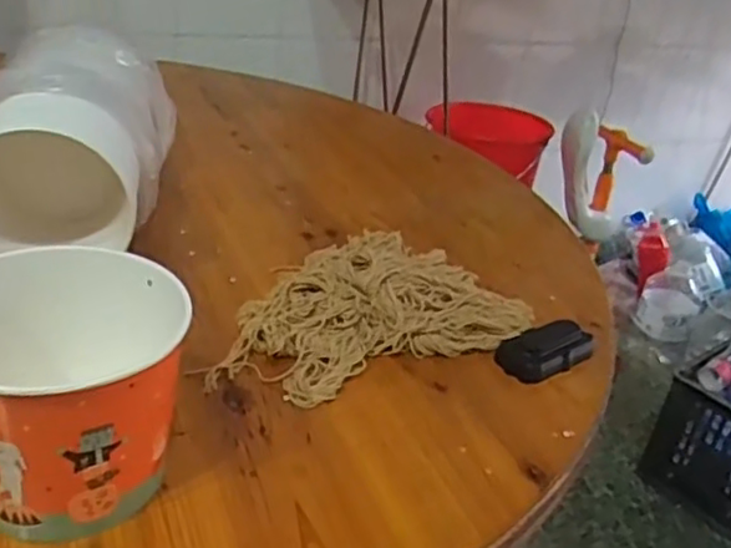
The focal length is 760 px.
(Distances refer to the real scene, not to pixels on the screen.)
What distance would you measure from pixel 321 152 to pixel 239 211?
27.4 cm

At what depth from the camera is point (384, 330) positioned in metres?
0.696

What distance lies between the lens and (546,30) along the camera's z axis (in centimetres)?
203.9

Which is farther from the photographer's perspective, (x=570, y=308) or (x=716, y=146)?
(x=716, y=146)

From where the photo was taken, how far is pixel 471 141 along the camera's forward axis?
1946mm

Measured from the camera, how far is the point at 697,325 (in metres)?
1.929

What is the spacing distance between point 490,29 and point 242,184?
131.9cm

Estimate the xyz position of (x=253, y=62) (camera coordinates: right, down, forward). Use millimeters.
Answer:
(-268, -504, 1812)

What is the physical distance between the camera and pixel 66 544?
0.480 metres

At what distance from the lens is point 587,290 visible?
2.810 feet

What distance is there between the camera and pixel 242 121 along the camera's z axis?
120.7 centimetres

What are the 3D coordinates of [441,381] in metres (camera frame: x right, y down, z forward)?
(0.067, 0.096, 0.676)

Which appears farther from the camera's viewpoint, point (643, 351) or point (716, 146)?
point (716, 146)

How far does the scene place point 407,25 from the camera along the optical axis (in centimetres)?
182.1

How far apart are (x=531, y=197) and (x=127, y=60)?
1.884ft

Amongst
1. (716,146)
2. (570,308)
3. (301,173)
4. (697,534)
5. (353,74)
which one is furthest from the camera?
(716,146)

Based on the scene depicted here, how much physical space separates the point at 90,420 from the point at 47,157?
398 millimetres

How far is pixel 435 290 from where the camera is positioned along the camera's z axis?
2.433 ft

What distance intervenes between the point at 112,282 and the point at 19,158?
0.904ft

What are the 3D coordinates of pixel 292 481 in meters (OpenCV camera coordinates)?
(-0.054, 0.152, 0.556)

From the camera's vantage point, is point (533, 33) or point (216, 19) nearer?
point (216, 19)

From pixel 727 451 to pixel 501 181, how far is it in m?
0.855

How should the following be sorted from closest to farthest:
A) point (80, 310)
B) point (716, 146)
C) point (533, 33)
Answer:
point (80, 310) → point (533, 33) → point (716, 146)
